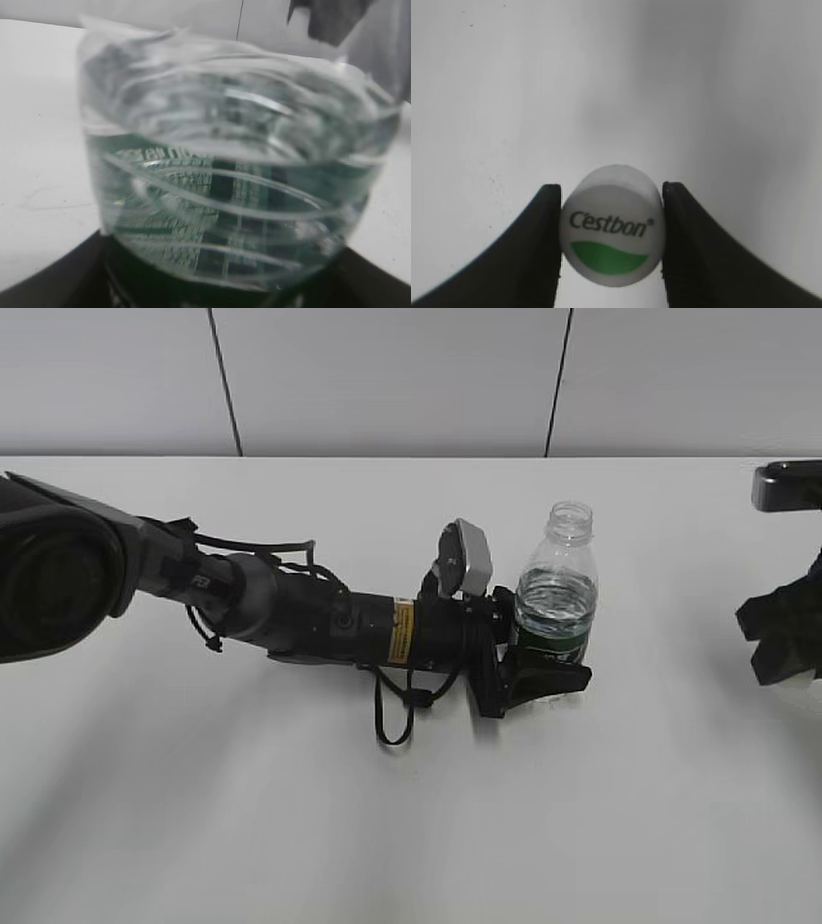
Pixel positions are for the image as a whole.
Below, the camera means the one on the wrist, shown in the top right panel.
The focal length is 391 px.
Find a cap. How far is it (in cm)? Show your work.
Pixel: (611, 236)
Edge pixels: (612, 165), (612, 286)
Span in the image = 286 − 165 = 121 px
Real span ≈ 3.7 cm
Distance = focal length × real span / span in the image = 391 × 3.7 / 121 = 12.0 cm
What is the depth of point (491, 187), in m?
0.218
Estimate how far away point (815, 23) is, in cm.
19.4
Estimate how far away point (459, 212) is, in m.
0.221
